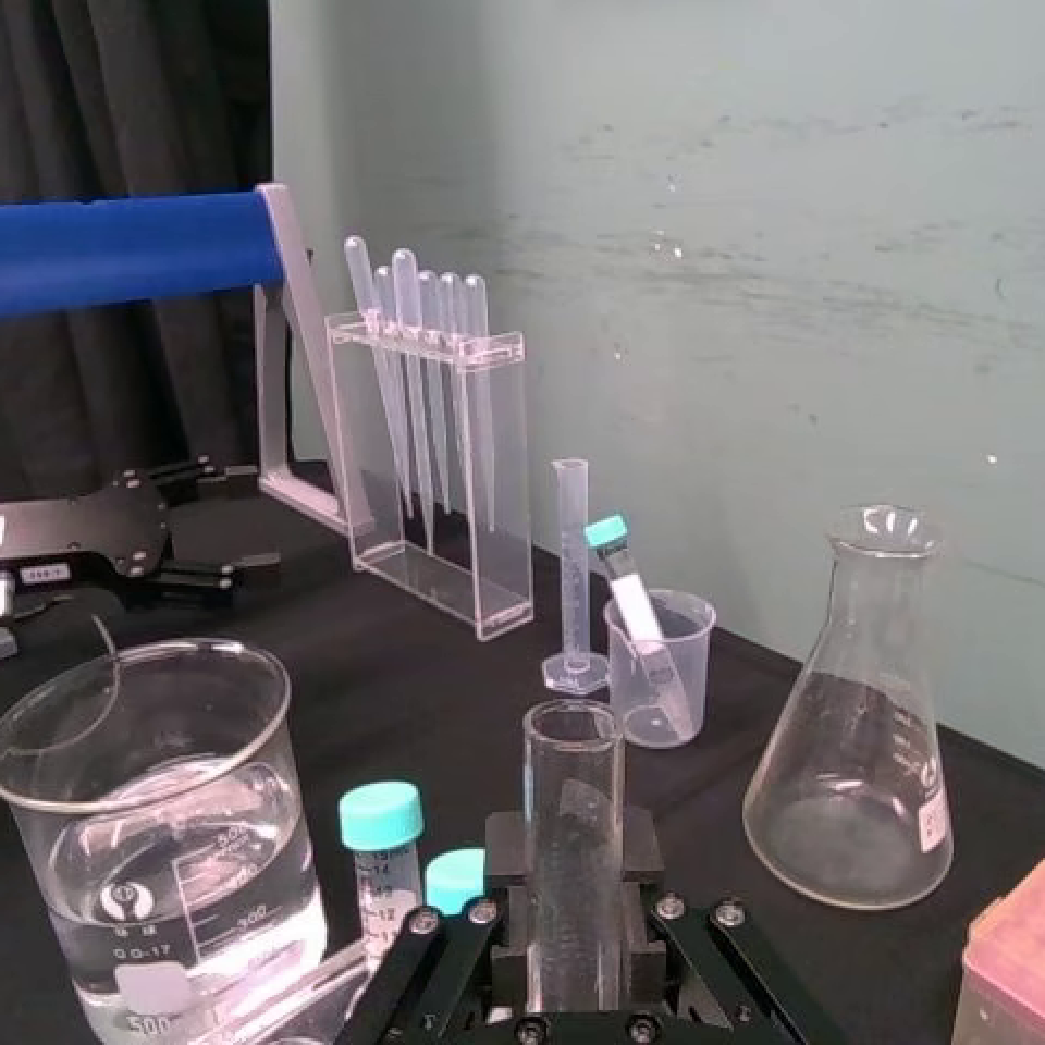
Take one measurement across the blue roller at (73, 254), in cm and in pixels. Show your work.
True size ≈ 7.0 cm
Edge pixels: (71, 203), (77, 307)
Size in pixels = sqrt((77 - 71)^2 + (307 - 203)^2) = 104 px
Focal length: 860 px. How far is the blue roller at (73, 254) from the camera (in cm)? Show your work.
Distance = focal length * true size / size in pixels = 860 * 7.0 / 104 = 57.9 cm
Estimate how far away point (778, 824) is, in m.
0.352
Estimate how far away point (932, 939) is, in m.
0.327
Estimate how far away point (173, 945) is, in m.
0.264
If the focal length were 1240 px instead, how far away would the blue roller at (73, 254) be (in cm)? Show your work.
Distance = focal length * true size / size in pixels = 1240 * 7.0 / 104 = 83.5 cm
